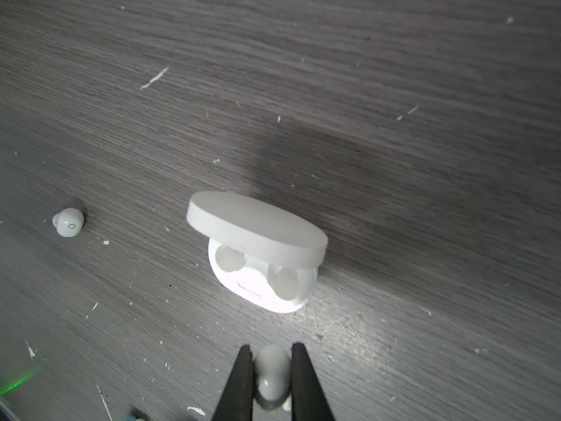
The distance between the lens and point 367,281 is 5 inches.
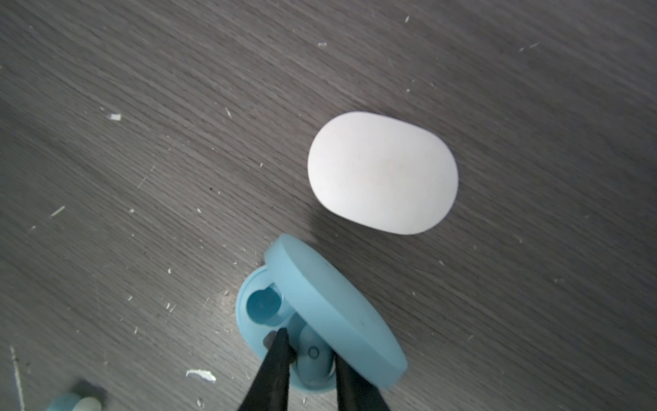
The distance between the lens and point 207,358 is 5 inches.
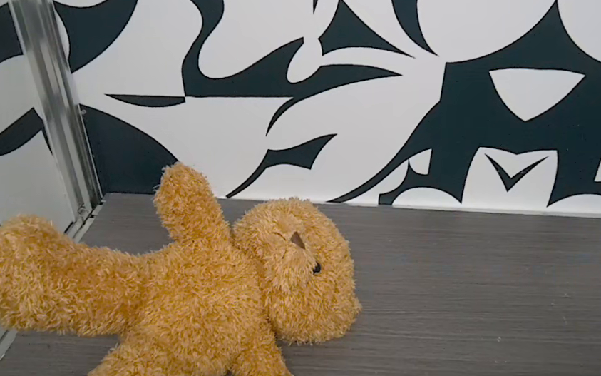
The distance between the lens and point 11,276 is 13 inches.
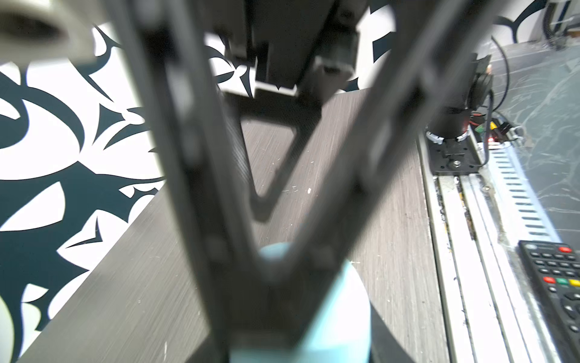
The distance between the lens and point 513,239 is 10 inches.
